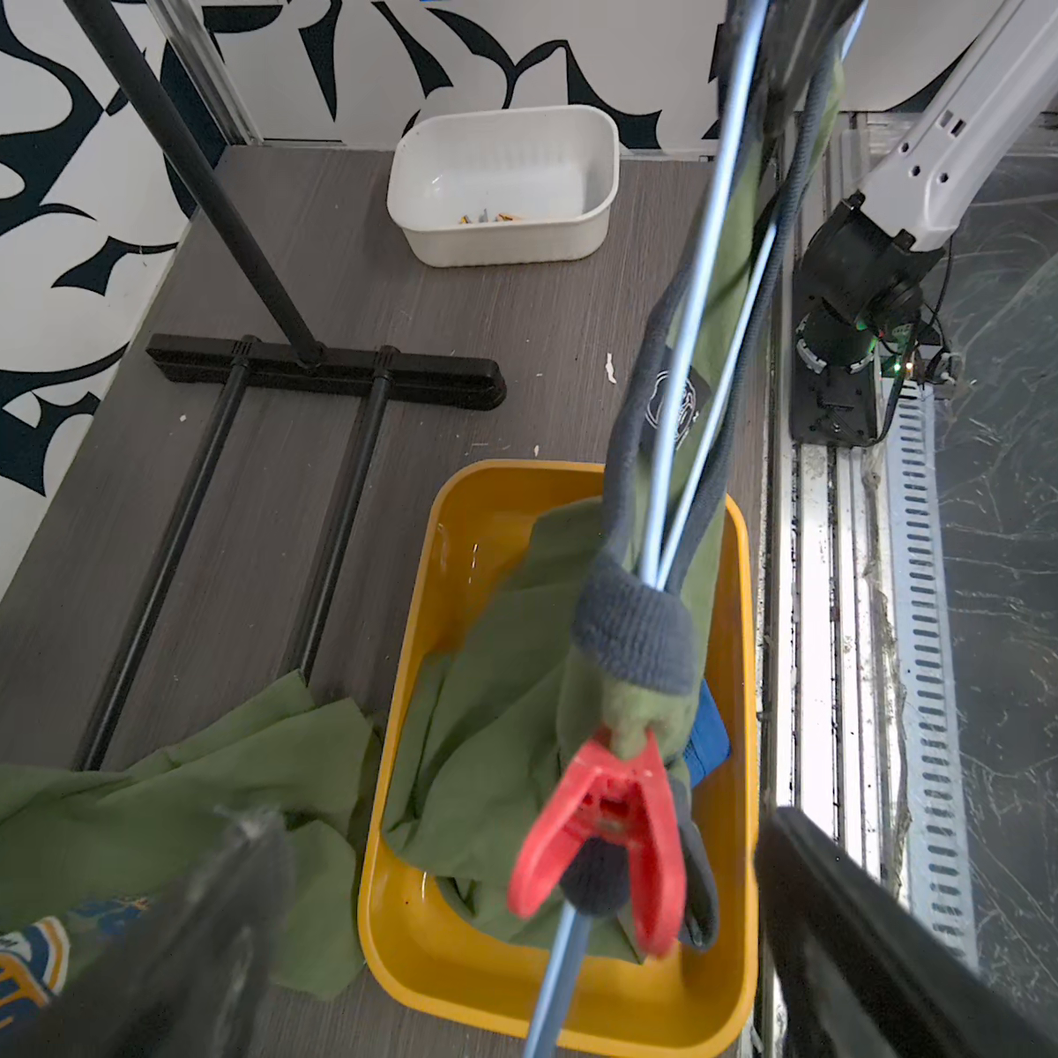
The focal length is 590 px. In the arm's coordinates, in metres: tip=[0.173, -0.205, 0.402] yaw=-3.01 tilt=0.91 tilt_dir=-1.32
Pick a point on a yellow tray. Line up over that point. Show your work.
Yellow tray: pixel (674, 1004)
Where the gripper would land: (589, 809)
Offset right in the image ≈ 0.048 m
Offset up in the image ≈ -0.106 m
Image right, in the arm's axes = (cos(yaw), sin(yaw)) = (cos(-3.01), sin(-3.01)) = (-0.991, -0.131)
Image up, in the arm's axes = (-sin(yaw), cos(yaw)) = (0.131, -0.991)
Move = offset right × image right + offset up × image up = 0.048 × (-0.991, -0.131) + (-0.106) × (0.131, -0.991) = (-0.061, 0.099) m
Target = tip + move = (0.173, -0.205) + (-0.061, 0.099) = (0.112, -0.106) m
Length of the move = √((-0.061)² + 0.099²) = 0.116 m
Lined up already (within 0.02 m)? 0.116 ≥ 0.02, so no
